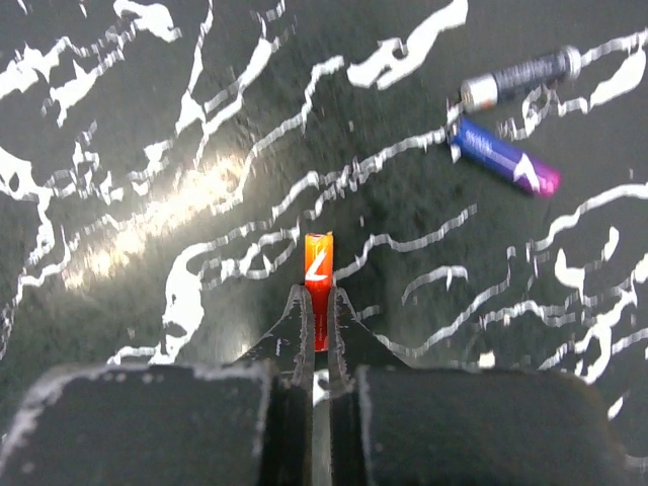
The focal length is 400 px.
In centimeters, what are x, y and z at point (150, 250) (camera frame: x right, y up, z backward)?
(-6.7, -0.1, -14.9)

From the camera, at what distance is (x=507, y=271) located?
0.156 metres

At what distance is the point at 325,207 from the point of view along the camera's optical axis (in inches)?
5.95

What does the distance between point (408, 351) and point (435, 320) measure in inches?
0.65

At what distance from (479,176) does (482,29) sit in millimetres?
55

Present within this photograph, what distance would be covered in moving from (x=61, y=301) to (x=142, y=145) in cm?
6.7

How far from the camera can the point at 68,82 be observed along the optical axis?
0.143 metres

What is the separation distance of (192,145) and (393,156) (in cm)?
7.5

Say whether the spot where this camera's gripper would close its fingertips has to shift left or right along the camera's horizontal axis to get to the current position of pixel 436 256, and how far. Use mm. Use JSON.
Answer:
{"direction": "right", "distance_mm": 44}

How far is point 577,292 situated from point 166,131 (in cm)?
17.2

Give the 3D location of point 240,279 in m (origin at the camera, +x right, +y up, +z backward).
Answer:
(-0.033, -0.012, -0.152)

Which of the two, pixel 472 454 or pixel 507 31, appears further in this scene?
pixel 507 31

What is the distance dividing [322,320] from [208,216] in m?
0.058

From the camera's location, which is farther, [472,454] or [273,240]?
[273,240]

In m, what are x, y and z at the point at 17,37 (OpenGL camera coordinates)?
(-0.111, 0.075, -0.141)

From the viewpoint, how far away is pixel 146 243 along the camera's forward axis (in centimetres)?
14.9

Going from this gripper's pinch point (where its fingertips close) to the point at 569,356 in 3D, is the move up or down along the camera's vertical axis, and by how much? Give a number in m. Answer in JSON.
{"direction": "down", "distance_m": 0.026}

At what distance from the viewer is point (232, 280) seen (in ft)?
0.498

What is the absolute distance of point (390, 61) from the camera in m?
0.148

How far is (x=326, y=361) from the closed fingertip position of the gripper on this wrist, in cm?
2.6

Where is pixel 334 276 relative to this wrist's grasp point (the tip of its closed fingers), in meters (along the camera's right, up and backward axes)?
(0.004, 0.008, -0.004)

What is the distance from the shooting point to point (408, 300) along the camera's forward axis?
0.156 metres

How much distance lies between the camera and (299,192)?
0.150 meters

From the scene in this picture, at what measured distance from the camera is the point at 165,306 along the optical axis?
5.96 inches
